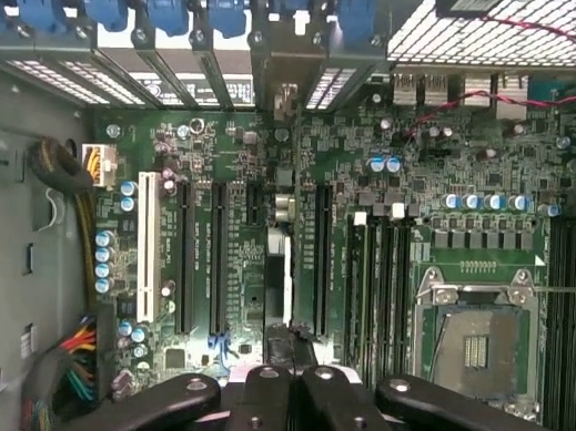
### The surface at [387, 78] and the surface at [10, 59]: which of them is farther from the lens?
The surface at [387, 78] is the farther one.

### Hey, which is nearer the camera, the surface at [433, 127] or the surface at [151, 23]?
That's the surface at [151, 23].

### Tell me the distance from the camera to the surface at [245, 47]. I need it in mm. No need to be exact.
Looks like 150 mm.

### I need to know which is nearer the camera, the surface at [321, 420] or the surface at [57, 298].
The surface at [321, 420].

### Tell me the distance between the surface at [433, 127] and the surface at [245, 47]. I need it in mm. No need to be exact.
Roughly 142 mm in a straight line.

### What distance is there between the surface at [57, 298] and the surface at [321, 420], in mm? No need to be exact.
My estimate is 186 mm.

